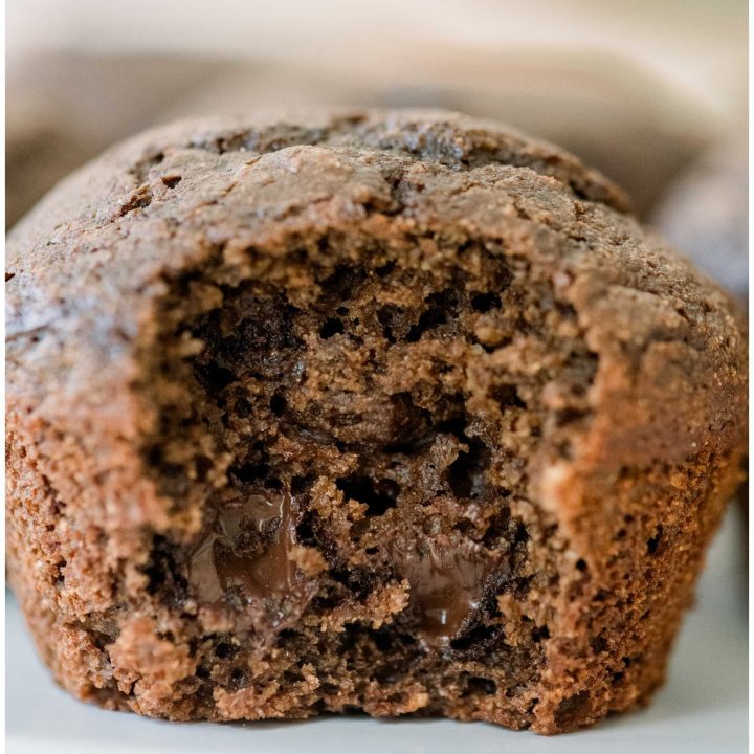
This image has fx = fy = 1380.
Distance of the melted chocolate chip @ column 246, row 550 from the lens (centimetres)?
12.7 cm
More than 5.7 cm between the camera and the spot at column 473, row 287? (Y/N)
Y
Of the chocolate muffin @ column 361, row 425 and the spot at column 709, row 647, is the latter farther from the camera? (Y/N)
Y
